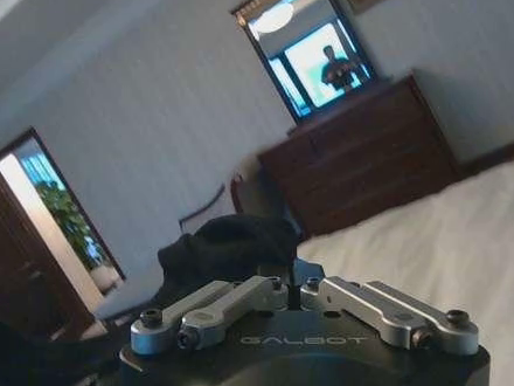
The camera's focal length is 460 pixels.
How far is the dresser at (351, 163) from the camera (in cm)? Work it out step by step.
True size ≈ 110.4 cm
Edge pixels: (284, 197), (435, 122)
Size in the image = √((435 − 284)² + (197 − 122)²) = 169 px
Depth = focal length × true size ÷ size in the image = 460 × 110.4 ÷ 169 = 300.5 cm
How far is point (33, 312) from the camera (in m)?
4.46
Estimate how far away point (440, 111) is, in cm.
318.7
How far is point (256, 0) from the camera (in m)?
3.30
